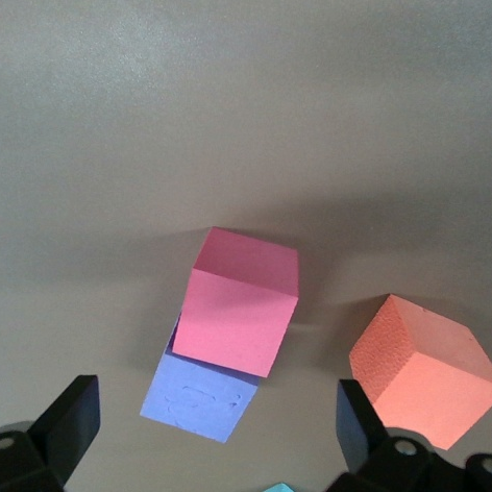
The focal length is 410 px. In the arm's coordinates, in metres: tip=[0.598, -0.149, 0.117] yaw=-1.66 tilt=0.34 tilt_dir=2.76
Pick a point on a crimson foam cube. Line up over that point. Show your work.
Crimson foam cube: pixel (239, 305)
Spot straight below the gripper: (236, 311)
Gap right in the image: about 0.002 m
Gap up in the image: about 0.004 m
Image right, in the arm's axes = (cos(yaw), sin(yaw)) = (cos(-1.66), sin(-1.66)) = (-0.089, -0.996)
Image up, in the arm's axes = (-sin(yaw), cos(yaw)) = (0.996, -0.089)
Move = gap right * image right + gap up * image up = 0.002 * (-0.089, -0.996) + 0.004 * (0.996, -0.089) = (0.004, -0.002) m
Goal = tip + move = (0.598, -0.149) + (0.004, -0.002) = (0.602, -0.151) m
Distance to move = sqrt(0.004^2 + (-0.002)^2) = 0.004 m
Lined up to begin with (within 0.02 m)? 0.004 < 0.02, so yes
